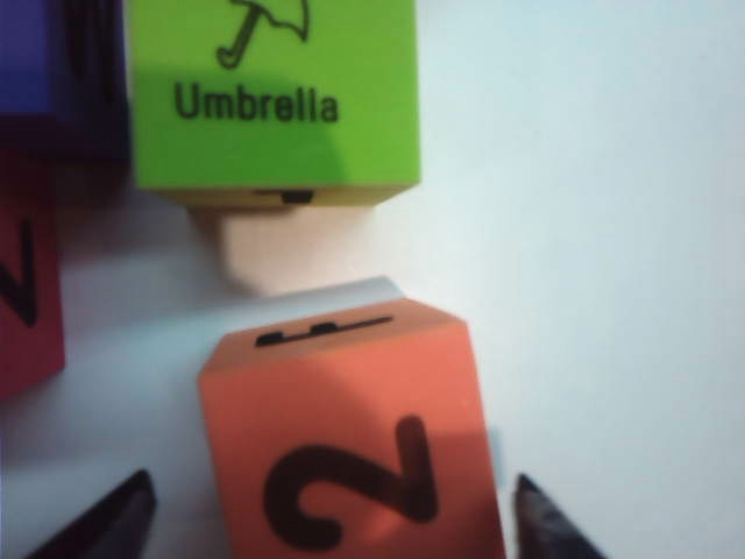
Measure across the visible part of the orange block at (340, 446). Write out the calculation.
Physical size ~ 4.8 cm
Edge pixels: (216, 466), (484, 423)
Size in the image = sqrt((484 - 216)**2 + (466 - 423)**2) = 271 px
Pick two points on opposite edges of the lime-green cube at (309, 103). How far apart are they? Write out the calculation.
Physical size ~ 4.9 cm
Edge pixels: (133, 103), (417, 103)
Size in the image = 417 - 133 = 284 px
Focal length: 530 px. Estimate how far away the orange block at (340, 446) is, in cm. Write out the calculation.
Distance from the camera = focal length * physical size / size in the image = 530 * 4.8 / 271 = 9.4 cm
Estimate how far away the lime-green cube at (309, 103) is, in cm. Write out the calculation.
Distance from the camera = focal length * physical size / size in the image = 530 * 4.9 / 284 = 9.1 cm
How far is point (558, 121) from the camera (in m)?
0.156
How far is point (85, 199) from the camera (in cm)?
13.3
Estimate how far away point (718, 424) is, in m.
0.172
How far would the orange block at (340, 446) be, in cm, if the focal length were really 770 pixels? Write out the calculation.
Distance from the camera = focal length * physical size / size in the image = 770 * 4.8 / 271 = 13.6 cm
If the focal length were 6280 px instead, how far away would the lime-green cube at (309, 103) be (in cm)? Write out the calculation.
Distance from the camera = focal length * physical size / size in the image = 6280 * 4.9 / 284 = 108.4 cm
